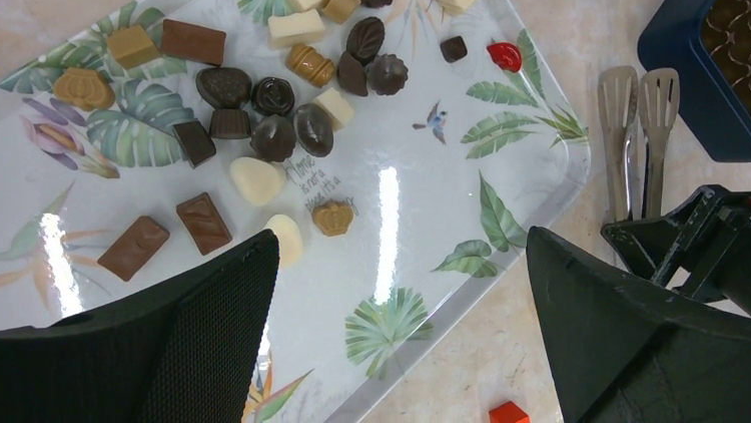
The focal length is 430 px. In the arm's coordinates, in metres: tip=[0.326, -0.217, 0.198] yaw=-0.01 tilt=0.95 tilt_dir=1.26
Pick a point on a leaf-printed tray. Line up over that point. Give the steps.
Leaf-printed tray: at (456, 166)
Spot straight below the gripper: (316, 215)
Error right in the picture ~ 0.116 m
Error up in the picture ~ 0.036 m
Picture right, in the arm's axes = (cos(yaw), sin(yaw)) = (cos(-0.01), sin(-0.01)) = (1.000, -0.010)
Picture up, in the arm's axes = (-sin(yaw), cos(yaw)) = (0.010, 1.000)
Move = error right * picture right + error up * picture up = 0.116 * (1.000, -0.010) + 0.036 * (0.010, 1.000) = (0.116, 0.035) m
New position = tip + move = (0.326, -0.217) + (0.116, 0.035) = (0.442, -0.182) m
Length of the move = sqrt(0.116**2 + 0.035**2) = 0.121 m
Lined up before moving (within 0.02 m)? 0.121 >= 0.02, so no
